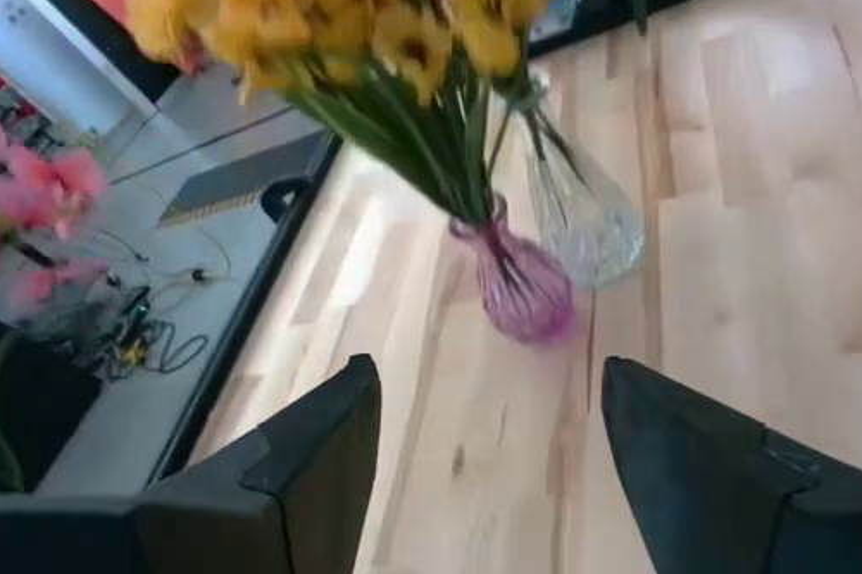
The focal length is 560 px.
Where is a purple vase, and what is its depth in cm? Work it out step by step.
Position in the image: (524, 287)
Edge pixels: (482, 296), (554, 256)
Apparent size = sqrt((554 - 482)**2 + (296 - 256)**2) = 82 px
Actual size ~ 5.2 cm
Distance from the camera = focal length * actual size / apparent size = 560 * 5.2 / 82 = 35.5 cm
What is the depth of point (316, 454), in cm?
6.9
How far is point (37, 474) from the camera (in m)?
2.233
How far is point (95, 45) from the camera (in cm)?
477.6
